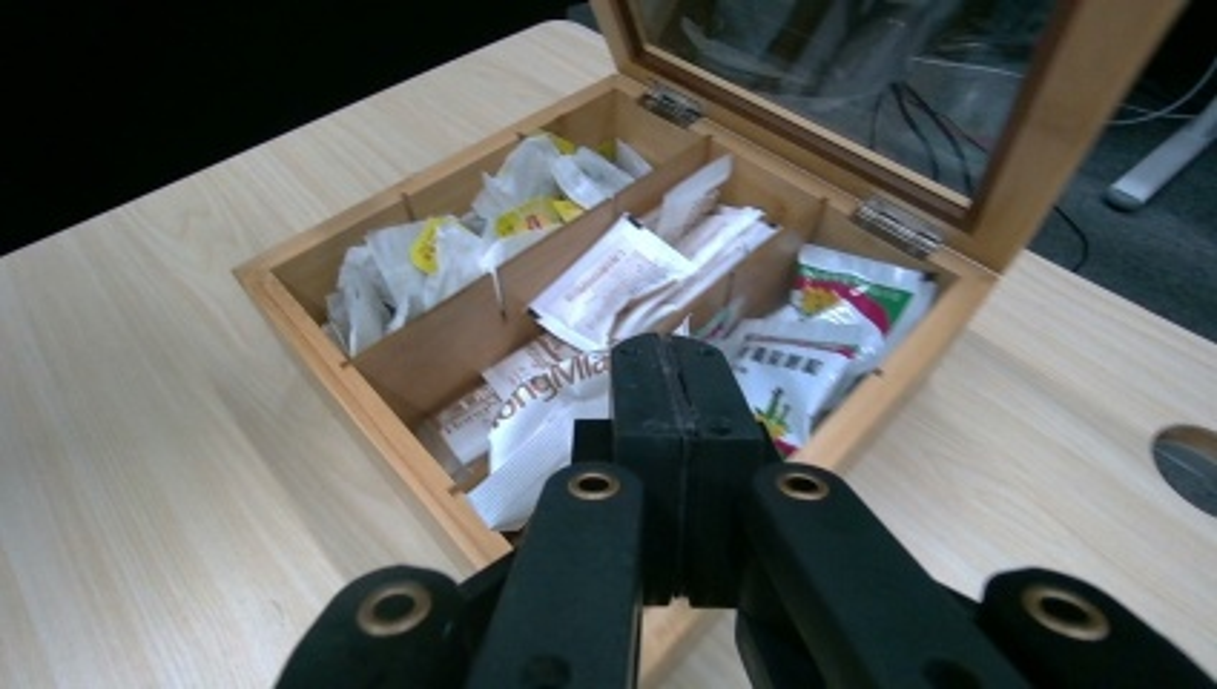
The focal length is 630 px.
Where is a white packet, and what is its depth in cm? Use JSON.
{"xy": [632, 265], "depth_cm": 28.8}
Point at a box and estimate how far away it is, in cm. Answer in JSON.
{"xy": [948, 225], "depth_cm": 25.9}
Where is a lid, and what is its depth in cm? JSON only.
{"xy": [940, 101], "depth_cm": 21.9}
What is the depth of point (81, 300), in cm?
35.5
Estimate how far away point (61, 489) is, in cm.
28.3
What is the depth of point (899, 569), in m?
0.06
